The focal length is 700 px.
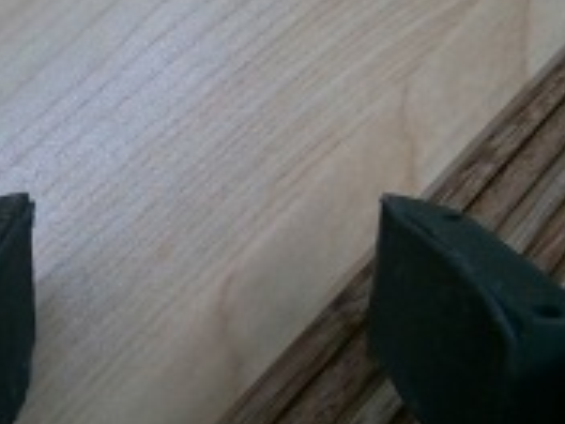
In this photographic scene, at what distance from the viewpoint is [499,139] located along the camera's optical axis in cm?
13.8

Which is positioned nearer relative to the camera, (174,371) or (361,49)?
(174,371)

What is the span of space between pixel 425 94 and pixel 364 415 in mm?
63

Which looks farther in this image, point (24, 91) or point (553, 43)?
point (553, 43)

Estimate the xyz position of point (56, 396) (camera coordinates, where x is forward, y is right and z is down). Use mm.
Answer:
(101, -34, 28)

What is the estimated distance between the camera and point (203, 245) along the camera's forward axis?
11.7 cm

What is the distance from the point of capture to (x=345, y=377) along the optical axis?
11.1cm

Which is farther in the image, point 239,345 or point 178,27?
point 178,27

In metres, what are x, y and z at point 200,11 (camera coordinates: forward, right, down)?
(0.135, -0.016, -0.039)

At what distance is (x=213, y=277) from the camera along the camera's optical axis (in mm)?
115

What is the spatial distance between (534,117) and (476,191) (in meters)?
0.021

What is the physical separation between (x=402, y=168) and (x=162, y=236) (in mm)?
46

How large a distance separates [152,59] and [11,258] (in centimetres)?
6.1

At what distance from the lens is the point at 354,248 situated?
124mm

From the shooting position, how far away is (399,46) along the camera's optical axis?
5.65 inches

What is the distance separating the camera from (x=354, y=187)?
129 millimetres

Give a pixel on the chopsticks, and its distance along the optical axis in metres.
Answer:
(495, 210), 0.131 metres

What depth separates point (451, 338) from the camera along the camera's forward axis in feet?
0.267
